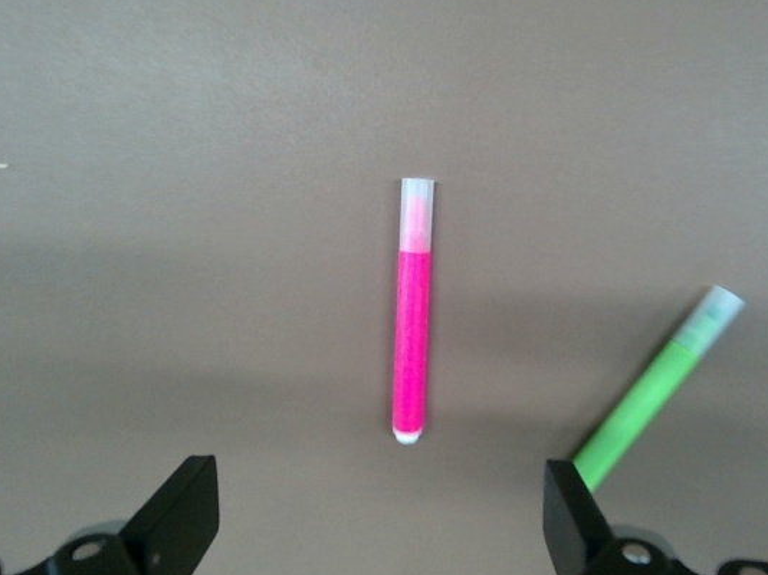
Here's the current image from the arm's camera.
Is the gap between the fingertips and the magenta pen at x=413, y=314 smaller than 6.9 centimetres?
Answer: no
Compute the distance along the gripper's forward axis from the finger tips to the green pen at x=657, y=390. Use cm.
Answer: 11.1 centimetres
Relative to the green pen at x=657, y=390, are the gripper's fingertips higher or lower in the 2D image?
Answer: lower
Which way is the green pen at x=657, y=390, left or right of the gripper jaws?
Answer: right
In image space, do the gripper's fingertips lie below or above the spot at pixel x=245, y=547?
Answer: above
